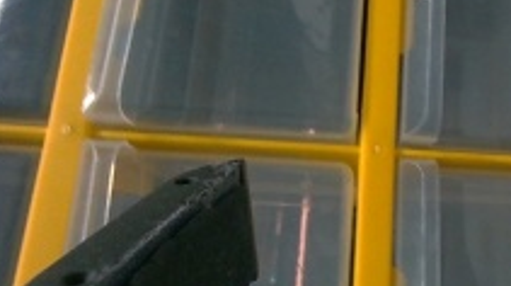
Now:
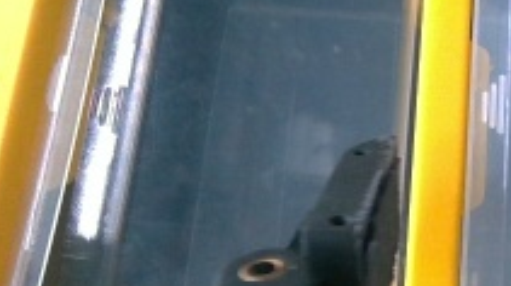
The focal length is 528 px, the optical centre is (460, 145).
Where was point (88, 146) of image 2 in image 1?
out of view
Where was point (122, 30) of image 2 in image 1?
out of view
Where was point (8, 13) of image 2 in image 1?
out of view
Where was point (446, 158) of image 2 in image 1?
out of view
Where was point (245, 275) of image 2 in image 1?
on the gripper
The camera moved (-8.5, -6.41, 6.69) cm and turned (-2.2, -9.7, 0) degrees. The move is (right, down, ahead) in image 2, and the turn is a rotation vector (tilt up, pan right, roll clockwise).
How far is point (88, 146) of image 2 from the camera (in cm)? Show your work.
Match in image 1: out of view, so can't triangulate
Depth by eye ≈ 11.8 cm
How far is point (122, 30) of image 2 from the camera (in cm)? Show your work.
Match in image 1: out of view, so can't triangulate
Depth by eye ≈ 12.6 cm
